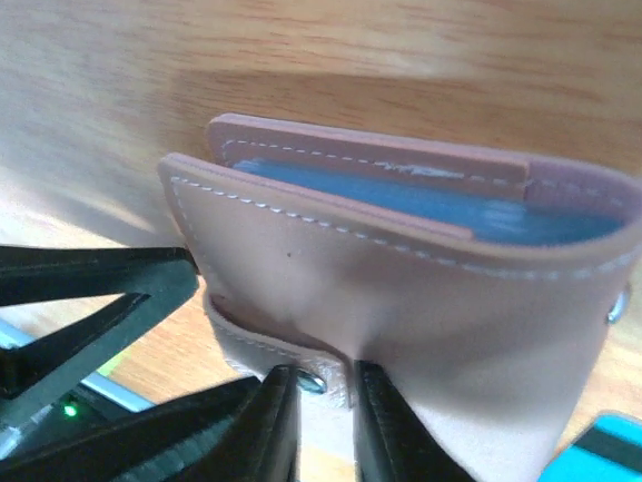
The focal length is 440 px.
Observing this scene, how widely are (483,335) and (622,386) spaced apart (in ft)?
0.128

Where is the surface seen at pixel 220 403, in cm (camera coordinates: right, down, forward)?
(-2.0, 3.2, 8.6)

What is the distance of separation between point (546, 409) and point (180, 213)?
0.079 m

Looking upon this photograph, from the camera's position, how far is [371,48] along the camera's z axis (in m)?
0.061

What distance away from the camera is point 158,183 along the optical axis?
0.110 metres

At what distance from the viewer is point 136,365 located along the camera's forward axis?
24.5 cm

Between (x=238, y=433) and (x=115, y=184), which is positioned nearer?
(x=238, y=433)

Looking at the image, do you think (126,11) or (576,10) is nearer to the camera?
(576,10)

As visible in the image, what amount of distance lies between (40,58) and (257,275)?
0.234 feet

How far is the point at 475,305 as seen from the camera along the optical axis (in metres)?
0.063

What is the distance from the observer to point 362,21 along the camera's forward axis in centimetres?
5.9

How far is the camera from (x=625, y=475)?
4.01 inches

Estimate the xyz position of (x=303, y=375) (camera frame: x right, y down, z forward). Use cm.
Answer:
(-0.4, 3.0, 9.7)

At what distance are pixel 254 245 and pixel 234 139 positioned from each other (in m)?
0.021

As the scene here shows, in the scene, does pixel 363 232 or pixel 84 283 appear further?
pixel 84 283

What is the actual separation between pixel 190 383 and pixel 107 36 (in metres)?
0.177

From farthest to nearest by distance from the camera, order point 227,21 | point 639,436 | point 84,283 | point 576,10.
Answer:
1. point 84,283
2. point 639,436
3. point 227,21
4. point 576,10

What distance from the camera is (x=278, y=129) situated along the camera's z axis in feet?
0.248

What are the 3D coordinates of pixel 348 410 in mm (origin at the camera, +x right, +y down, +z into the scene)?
(7, 39, 103)

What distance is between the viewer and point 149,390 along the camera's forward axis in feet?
0.896

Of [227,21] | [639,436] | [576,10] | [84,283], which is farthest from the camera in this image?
[84,283]

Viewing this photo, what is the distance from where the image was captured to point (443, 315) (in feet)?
0.222
